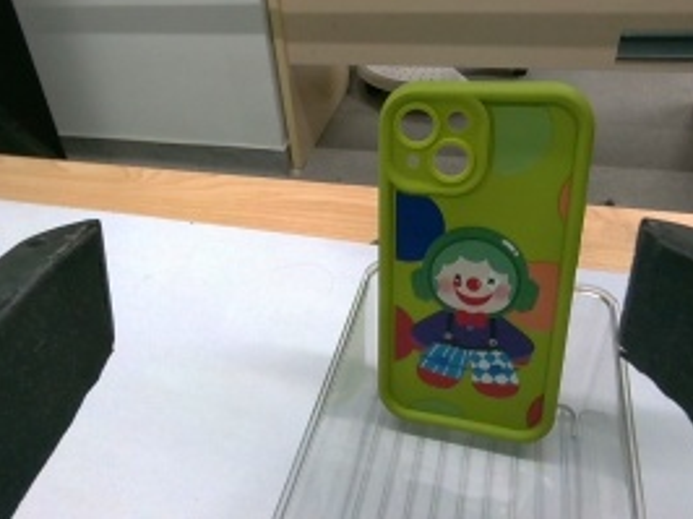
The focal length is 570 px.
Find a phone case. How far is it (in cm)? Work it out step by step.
Location: (485, 142)
Endpoints: (382, 259), (578, 261)
Apparent size = √((578 − 382)² + (261 − 259)²) = 196 px
Actual size ≈ 7.4 cm
Distance from the camera = focal length × actual size / apparent size = 570 × 7.4 / 196 = 21.5 cm
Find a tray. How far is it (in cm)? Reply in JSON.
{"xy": [381, 465], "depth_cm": 24.8}
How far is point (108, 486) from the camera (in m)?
0.254
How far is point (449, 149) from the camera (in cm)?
20.9
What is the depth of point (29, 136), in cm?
154.6
